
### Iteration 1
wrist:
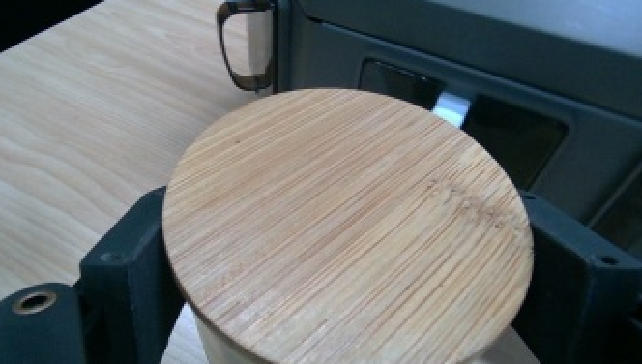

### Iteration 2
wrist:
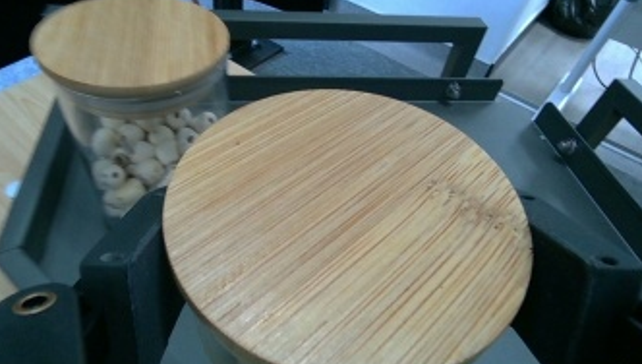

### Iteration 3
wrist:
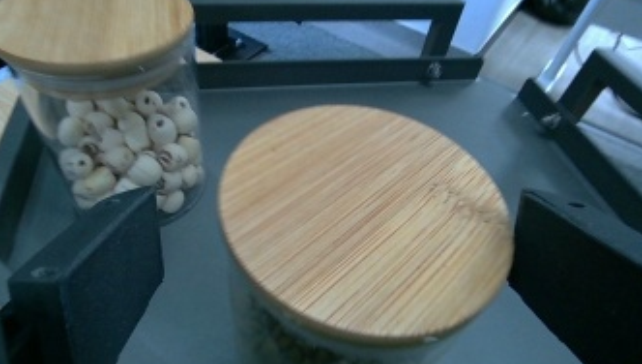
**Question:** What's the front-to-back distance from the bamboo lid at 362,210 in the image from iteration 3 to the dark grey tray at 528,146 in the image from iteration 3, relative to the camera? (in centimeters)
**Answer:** 16

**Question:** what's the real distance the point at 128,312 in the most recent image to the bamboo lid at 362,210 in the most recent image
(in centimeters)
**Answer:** 5

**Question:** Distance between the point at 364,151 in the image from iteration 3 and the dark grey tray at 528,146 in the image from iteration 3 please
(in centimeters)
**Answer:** 19

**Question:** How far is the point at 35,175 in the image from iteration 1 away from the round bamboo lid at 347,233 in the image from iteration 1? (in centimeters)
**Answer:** 29

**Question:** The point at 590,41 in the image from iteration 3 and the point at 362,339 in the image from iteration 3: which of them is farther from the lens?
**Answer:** point at 590,41 in the image from iteration 3

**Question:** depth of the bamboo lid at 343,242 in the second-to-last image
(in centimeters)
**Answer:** 6

